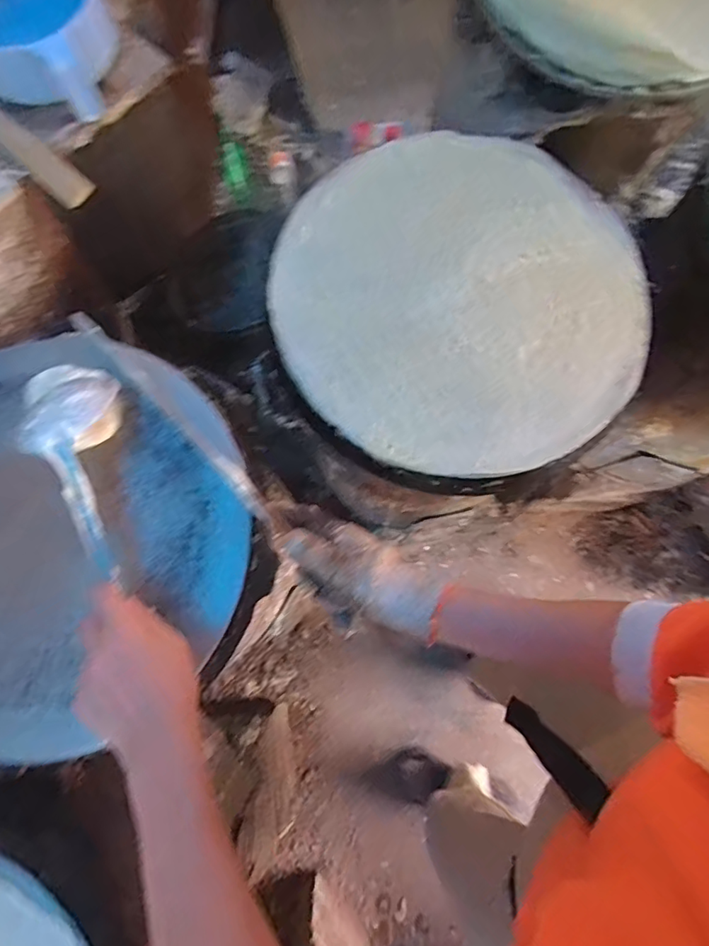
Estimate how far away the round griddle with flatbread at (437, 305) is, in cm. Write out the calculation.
Endpoints: (267, 305), (651, 305)
Actual size ≈ 38.2 cm
Size in pixels = 651 − 267 = 384 px
Focal length ≈ 530 px
Depth = focal length × actual size / size in pixels = 530 × 38.2 / 384 = 52.7 cm
